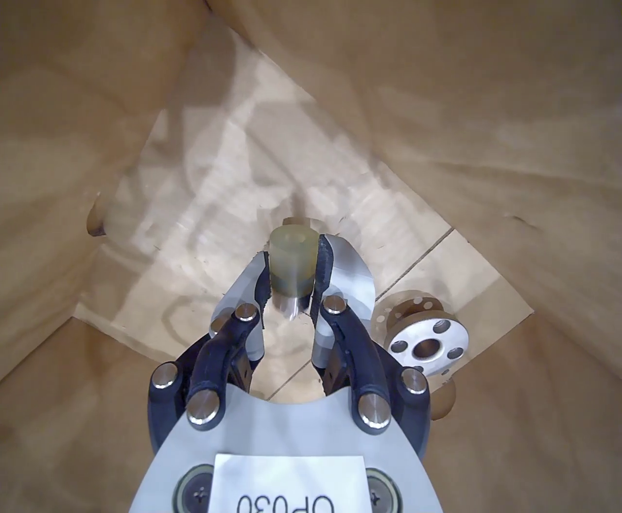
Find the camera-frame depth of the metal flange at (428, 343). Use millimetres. Roughly 163 millimetres.
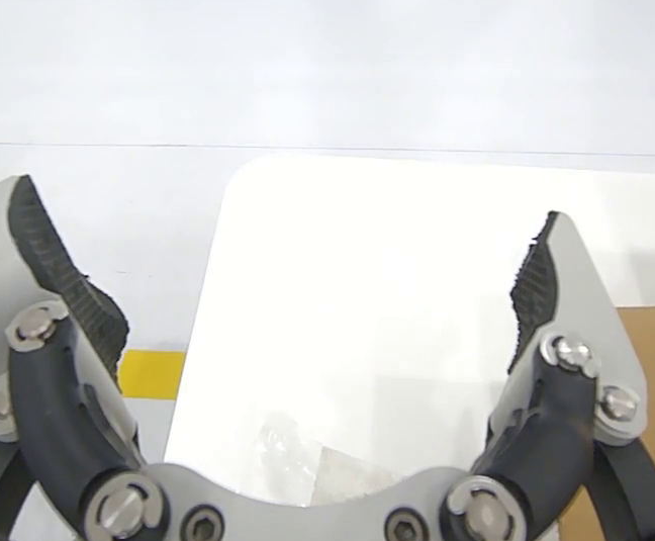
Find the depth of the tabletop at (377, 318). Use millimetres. Roughly 382 millimetres.
